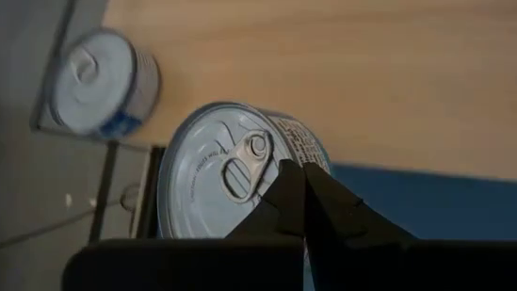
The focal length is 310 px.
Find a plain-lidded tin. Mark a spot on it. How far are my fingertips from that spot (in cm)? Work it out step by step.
Where the fingertips would meet: at (308, 177), depth ≈ 11.0 cm
Plain-lidded tin: at (105, 93), depth ≈ 21.9 cm
Forward = object depth - fingertip depth = 21.9 - 11.0 = 10.9 cm
Right of the fingertips ≈ -13.6 cm
Down from the fingertips ≈ -4.1 cm
Distance = √(forward² + right² + down²) = √(10.9² + (-13.6)² + (-4.1)²) = 17.9 cm
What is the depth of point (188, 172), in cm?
13.7
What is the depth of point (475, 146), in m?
0.161
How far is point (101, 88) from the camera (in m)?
0.222
